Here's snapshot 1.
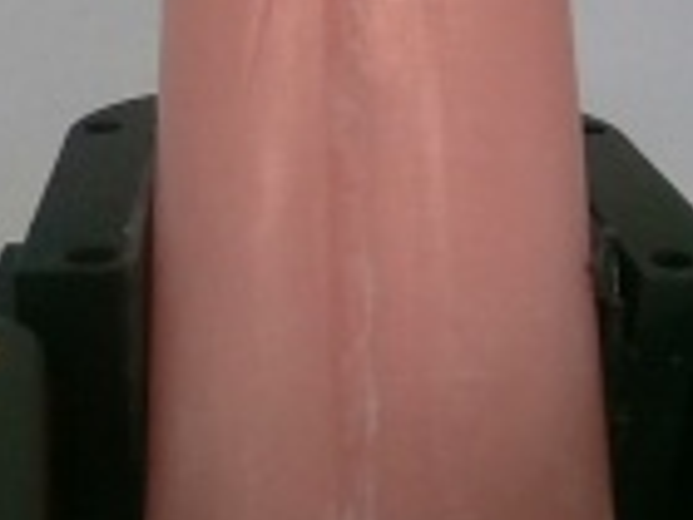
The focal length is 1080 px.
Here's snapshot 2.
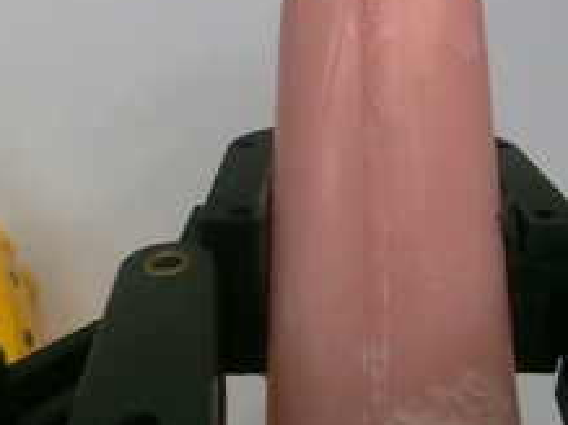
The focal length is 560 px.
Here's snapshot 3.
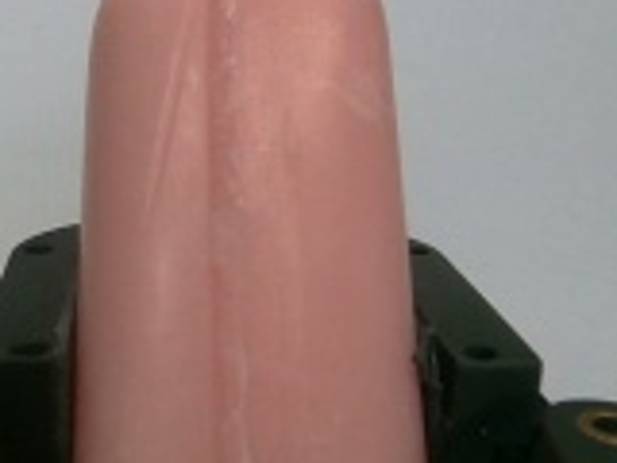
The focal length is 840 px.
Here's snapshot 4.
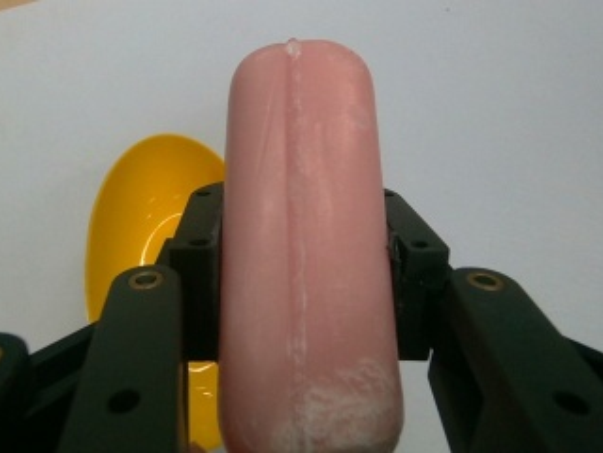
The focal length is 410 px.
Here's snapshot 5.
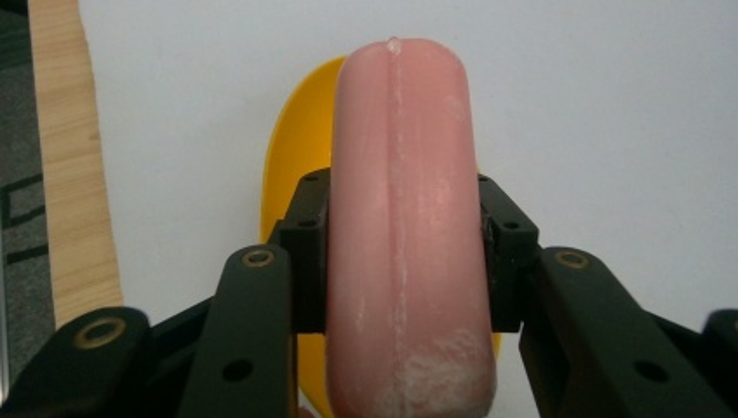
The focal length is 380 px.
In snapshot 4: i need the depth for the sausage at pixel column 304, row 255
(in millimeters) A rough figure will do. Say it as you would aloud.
seventy-five millimetres
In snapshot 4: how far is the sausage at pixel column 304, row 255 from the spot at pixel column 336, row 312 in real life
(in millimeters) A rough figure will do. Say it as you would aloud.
twelve millimetres
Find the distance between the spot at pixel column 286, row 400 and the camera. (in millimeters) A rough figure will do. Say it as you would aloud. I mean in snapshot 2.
seventy-five millimetres
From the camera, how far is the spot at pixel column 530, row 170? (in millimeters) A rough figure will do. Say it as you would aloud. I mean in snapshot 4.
two hundred sixty-three millimetres
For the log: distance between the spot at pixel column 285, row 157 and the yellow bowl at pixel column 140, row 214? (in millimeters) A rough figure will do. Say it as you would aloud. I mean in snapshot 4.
one hundred twenty-three millimetres
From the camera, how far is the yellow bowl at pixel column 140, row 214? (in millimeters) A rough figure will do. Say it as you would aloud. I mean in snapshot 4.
one hundred eighty-two millimetres
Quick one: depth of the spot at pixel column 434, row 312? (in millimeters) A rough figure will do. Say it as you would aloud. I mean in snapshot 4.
eighty-five millimetres
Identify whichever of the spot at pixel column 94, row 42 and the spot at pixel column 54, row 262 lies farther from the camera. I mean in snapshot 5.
the spot at pixel column 94, row 42
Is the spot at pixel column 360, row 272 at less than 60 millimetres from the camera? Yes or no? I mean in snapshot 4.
no
